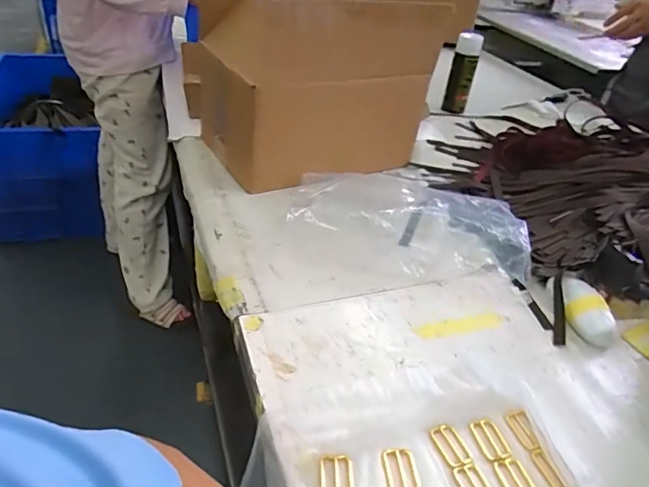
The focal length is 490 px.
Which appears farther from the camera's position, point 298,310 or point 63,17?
point 63,17

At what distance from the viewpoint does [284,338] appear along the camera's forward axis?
60.2 centimetres

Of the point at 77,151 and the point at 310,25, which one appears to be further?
the point at 77,151

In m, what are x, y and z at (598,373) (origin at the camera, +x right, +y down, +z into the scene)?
(0.344, 0.163, 0.614)

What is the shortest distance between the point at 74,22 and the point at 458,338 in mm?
1277

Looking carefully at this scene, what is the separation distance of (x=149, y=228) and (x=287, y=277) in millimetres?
976

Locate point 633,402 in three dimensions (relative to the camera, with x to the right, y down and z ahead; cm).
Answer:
(36.8, 19.0, 58.4)

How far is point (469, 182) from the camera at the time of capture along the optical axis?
95.0 cm

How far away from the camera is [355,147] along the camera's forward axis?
957mm

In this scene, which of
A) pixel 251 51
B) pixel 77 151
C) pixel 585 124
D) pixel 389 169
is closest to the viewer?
pixel 251 51

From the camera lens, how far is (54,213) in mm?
1908

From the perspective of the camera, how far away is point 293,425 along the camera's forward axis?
1.635 ft

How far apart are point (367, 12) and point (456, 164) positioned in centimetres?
42.0

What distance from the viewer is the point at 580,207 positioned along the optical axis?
86.0 cm

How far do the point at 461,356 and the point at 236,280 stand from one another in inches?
12.29

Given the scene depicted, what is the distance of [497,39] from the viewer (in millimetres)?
1888

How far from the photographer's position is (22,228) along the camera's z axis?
1.947 metres

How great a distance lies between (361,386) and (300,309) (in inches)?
5.75

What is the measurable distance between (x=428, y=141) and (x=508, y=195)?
0.262m

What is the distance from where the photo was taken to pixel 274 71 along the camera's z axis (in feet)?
2.655

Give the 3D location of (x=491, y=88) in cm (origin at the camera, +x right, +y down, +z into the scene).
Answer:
(49.1, -45.6, 144.0)

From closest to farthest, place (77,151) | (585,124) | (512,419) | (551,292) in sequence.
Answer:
(512,419) < (551,292) < (585,124) < (77,151)

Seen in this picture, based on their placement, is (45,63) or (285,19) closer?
(285,19)
